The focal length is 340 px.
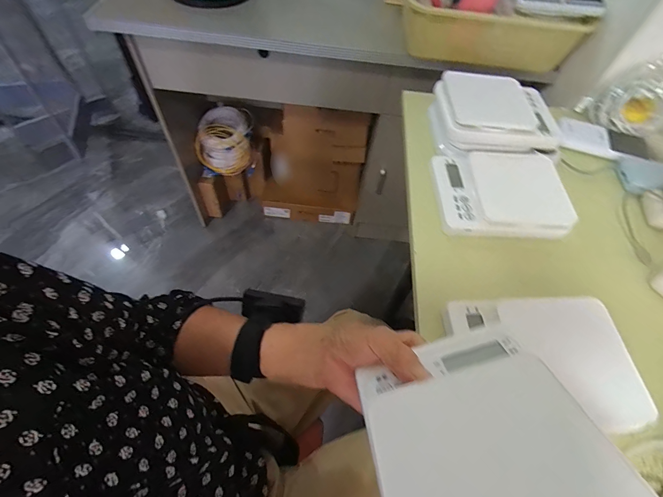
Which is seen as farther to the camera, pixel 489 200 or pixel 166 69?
pixel 166 69

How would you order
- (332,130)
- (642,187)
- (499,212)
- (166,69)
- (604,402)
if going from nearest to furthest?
1. (604,402)
2. (499,212)
3. (642,187)
4. (166,69)
5. (332,130)

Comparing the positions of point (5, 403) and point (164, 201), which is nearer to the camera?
point (5, 403)

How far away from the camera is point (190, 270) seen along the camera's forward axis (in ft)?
3.98

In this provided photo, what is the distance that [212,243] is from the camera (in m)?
1.32

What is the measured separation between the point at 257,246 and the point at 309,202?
262 mm

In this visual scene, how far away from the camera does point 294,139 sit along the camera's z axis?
108.0cm

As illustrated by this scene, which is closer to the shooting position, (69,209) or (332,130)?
(332,130)

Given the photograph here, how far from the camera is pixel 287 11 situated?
1.05 m

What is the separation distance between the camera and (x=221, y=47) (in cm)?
74.7

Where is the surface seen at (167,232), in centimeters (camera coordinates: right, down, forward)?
(-66.7, -6.6, 137.6)

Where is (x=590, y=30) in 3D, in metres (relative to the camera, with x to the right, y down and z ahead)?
(0.474, -0.398, 0.618)

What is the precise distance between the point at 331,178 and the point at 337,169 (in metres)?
0.05

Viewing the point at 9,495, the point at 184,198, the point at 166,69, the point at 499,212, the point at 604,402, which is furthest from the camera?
the point at 184,198

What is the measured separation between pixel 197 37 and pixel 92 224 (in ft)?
3.54

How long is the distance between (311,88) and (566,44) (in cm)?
53.7

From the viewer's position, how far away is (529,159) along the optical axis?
1.619 feet

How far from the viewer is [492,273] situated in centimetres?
43.7

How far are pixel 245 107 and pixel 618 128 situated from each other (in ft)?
3.41

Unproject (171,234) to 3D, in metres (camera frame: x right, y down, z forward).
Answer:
(-0.643, -0.055, 1.361)

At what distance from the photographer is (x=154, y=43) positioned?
28.87 inches

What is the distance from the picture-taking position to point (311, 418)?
59.6 centimetres

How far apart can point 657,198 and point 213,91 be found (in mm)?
912
